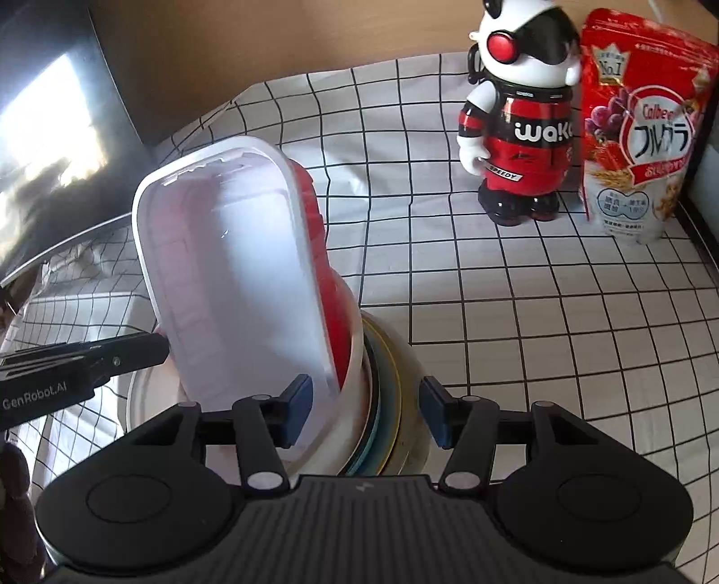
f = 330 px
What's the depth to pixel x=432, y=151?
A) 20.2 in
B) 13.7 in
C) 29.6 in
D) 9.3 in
B) 13.7 in
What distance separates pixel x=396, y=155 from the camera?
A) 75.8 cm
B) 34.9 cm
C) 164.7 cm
B) 34.9 cm
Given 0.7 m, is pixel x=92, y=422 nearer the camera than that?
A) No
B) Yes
B) Yes
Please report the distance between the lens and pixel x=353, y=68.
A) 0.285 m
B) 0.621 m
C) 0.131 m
A) 0.285 m
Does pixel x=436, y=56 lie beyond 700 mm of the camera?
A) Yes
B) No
B) No
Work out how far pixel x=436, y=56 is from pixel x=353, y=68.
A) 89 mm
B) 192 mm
A) 89 mm
